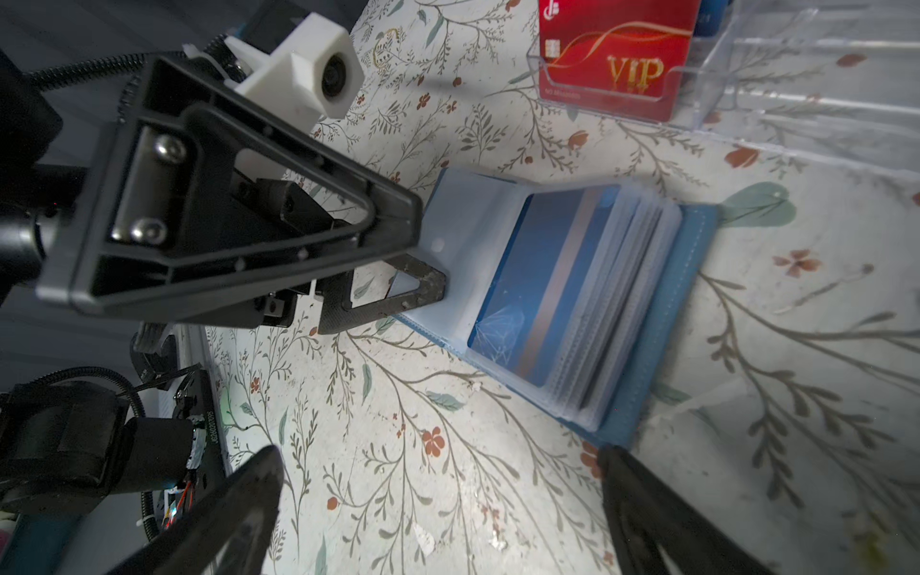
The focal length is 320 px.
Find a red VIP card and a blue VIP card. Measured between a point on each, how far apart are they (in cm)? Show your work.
Red VIP card: pixel (611, 44), depth ~ 16.3 cm
Blue VIP card: pixel (554, 244), depth ~ 15.1 cm
Offset in the image plane ~ 10.1 cm
Depth offset = 16.3 - 15.1 = 1.2 cm
Distance = sqrt(offset in the image plane**2 + depth offset**2) = sqrt(10.1**2 + 1.2**2) = 10.2 cm
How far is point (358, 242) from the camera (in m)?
0.090
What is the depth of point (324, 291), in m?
0.194
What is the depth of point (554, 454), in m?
0.147
